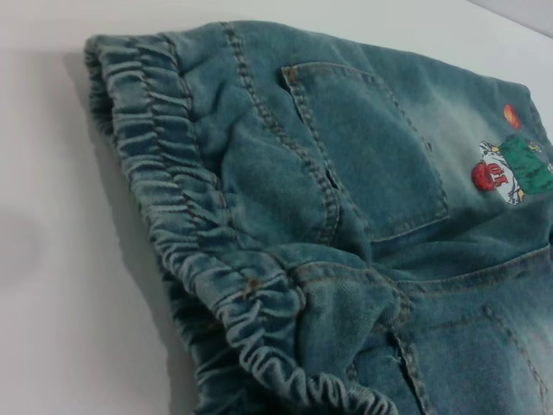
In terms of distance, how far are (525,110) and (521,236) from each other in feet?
0.914

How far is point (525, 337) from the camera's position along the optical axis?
0.333 meters

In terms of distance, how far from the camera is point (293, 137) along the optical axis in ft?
0.955

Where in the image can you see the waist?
(173,199)

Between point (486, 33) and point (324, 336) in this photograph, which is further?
point (486, 33)

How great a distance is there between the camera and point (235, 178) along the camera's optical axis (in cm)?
24.9

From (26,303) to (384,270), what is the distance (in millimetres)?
173

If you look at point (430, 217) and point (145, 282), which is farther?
point (430, 217)

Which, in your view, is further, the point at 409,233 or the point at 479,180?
the point at 479,180

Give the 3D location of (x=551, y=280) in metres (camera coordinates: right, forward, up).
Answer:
(0.179, 0.338, -0.045)

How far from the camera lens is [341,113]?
13.29 inches

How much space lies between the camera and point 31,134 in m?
0.225

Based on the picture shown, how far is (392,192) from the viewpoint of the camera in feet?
1.122

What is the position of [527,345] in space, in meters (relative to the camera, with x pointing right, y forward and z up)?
(0.161, 0.332, -0.084)

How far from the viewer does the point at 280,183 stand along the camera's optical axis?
0.845ft

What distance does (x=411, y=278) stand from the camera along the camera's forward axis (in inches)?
11.06

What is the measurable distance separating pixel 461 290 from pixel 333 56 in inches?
6.84

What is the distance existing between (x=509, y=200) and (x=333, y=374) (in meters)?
0.291
